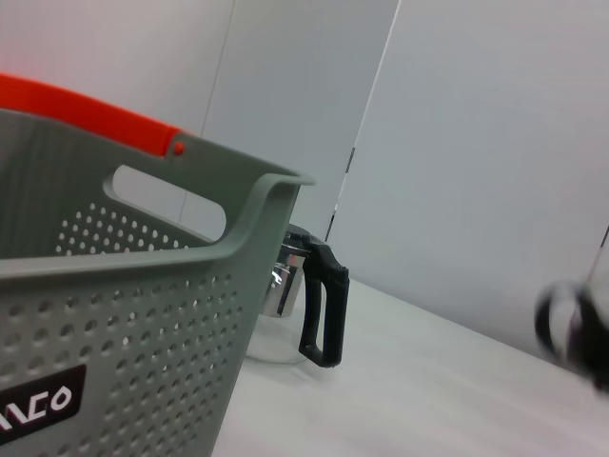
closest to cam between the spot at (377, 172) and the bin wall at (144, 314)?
When the spot at (377, 172) and the bin wall at (144, 314) are compared by distance to the camera, the closer is the bin wall at (144, 314).
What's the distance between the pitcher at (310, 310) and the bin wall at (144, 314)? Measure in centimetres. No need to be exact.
From the pitcher at (310, 310) to the bin wall at (144, 314) it is 30 cm.
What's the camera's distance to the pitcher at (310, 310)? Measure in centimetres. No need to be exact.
Seen from the camera, the pitcher at (310, 310) lies at a depth of 53 cm.
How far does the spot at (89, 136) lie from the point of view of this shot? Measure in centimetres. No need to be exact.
Relative to the camera, the spot at (89, 136) sits at a depth of 42 cm.
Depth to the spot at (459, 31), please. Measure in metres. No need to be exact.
From the lens, the spot at (459, 31) is about 0.86 m away.
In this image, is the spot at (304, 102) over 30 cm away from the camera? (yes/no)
yes
